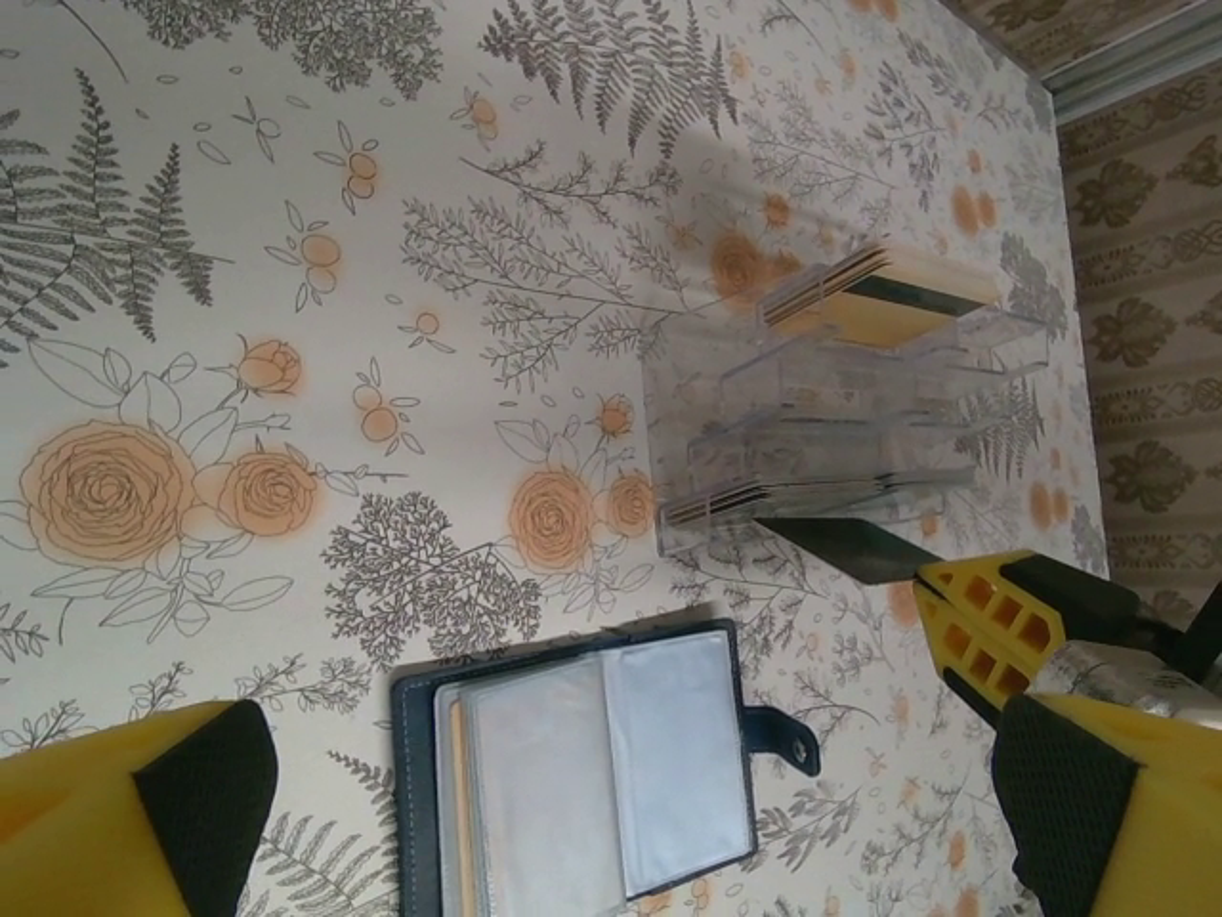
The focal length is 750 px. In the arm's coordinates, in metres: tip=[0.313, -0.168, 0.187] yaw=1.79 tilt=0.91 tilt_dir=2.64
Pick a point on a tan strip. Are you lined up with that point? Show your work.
Tan strip: at (463, 807)
Where the gripper would land, going straight down: (264, 657)
Error right in the image ~ 0.064 m
Error up in the image ~ -0.052 m
Image right, in the arm's axes = (cos(yaw), sin(yaw)) = (cos(1.79), sin(1.79)) = (-0.217, 0.976)
Image up, in the arm's axes = (-sin(yaw), cos(yaw)) = (-0.976, -0.217)
Move = error right * image right + error up * image up = 0.064 * (-0.217, 0.976) + (-0.052) * (-0.976, -0.217) = (0.037, 0.074) m
New position = tip + move = (0.313, -0.168) + (0.037, 0.074) = (0.350, -0.094) m
Length of the move = sqrt(0.037**2 + 0.074**2) = 0.083 m
Lined up (within 0.02 m)? 0.083 >= 0.02, so no
